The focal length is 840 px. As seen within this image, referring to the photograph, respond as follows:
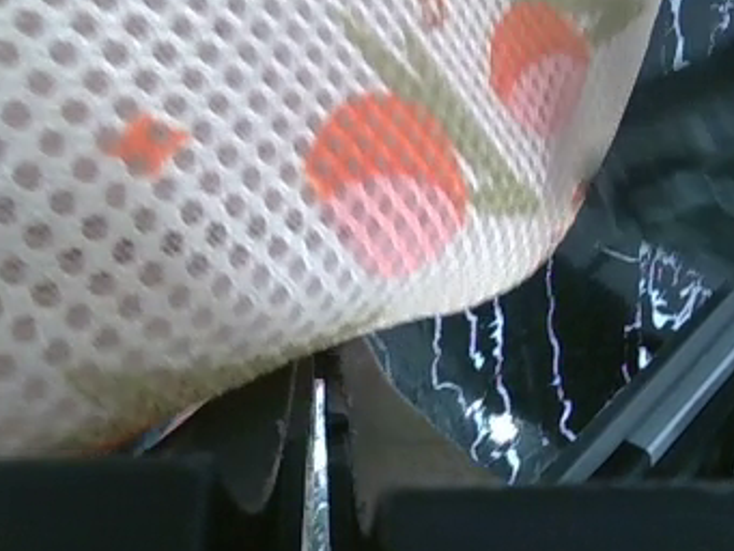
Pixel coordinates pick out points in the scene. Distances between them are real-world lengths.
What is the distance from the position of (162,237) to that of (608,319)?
243 mm

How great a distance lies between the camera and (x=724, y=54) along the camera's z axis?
0.19m

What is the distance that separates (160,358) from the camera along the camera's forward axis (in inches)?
3.33

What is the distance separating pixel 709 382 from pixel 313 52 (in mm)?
324

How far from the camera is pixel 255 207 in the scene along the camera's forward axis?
0.09 metres

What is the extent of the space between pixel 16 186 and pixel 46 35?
14mm

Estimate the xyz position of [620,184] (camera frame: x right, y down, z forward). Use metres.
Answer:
(0.038, -0.014, 0.127)

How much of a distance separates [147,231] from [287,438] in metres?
0.03

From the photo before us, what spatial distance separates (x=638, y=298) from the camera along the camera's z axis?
310 mm

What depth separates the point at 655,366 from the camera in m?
0.34

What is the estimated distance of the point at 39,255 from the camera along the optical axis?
2.99 inches

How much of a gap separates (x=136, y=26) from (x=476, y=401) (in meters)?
0.20

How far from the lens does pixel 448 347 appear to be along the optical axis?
0.24 metres

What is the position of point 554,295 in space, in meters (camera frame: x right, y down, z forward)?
(0.059, 0.006, 0.271)

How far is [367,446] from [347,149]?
0.03 metres

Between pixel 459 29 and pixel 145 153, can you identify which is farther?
pixel 459 29

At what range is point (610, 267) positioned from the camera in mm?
291

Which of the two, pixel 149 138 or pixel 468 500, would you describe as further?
pixel 149 138

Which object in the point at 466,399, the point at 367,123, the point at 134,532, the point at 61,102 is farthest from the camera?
the point at 466,399

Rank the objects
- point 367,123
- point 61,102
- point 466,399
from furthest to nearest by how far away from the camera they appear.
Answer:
1. point 466,399
2. point 367,123
3. point 61,102

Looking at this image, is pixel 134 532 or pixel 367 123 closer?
pixel 134 532

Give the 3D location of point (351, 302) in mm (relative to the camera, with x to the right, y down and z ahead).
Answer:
(-2, 3, 99)

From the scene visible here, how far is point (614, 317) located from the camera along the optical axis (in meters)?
0.30
